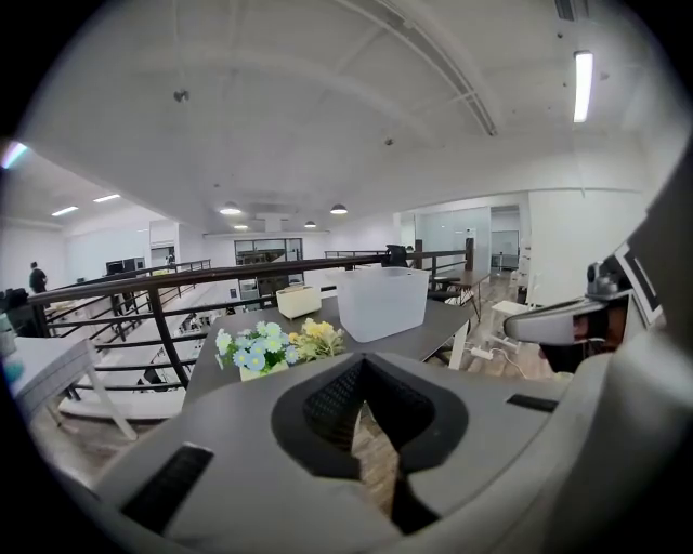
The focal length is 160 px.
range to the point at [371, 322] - 0.52 metres
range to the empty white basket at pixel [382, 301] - 0.52 metres
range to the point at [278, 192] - 4.54 metres
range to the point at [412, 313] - 0.59 metres
